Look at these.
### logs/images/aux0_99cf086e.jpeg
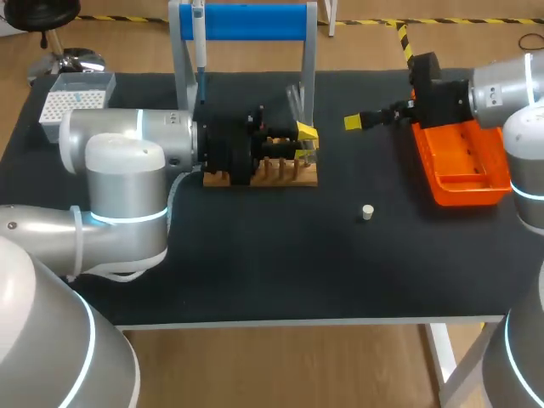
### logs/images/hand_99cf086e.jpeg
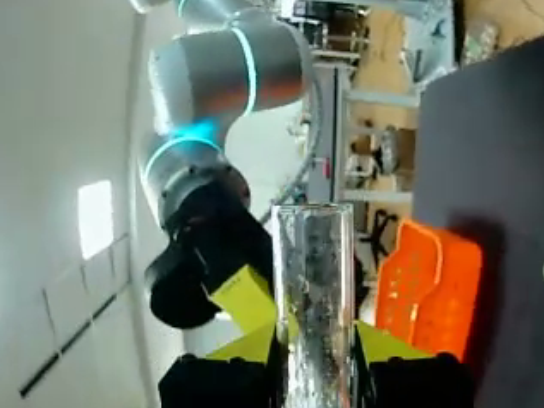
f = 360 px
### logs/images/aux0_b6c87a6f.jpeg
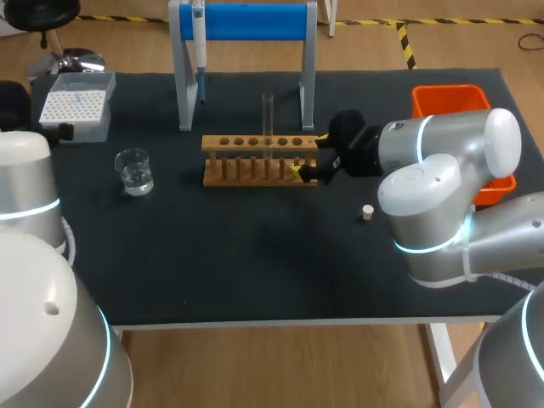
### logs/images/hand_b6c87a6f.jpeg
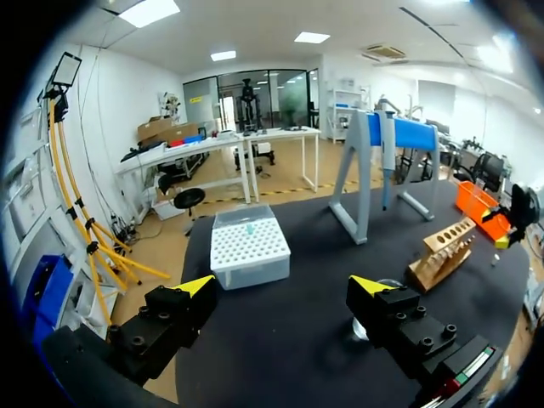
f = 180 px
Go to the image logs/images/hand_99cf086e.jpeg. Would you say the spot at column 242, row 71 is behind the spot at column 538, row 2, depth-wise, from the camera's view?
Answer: No
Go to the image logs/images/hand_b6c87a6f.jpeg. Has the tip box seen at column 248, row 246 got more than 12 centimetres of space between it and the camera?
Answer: Yes
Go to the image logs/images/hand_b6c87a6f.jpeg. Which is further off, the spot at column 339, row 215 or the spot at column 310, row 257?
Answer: The spot at column 339, row 215
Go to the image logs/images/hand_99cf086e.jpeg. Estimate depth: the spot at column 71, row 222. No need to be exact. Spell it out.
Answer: Two hundred sixty-two centimetres
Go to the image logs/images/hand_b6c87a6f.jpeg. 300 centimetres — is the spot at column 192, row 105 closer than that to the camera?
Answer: No
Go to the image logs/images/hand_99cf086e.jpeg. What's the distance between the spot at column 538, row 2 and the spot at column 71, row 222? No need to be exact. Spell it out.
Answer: Three hundred twenty-seven centimetres
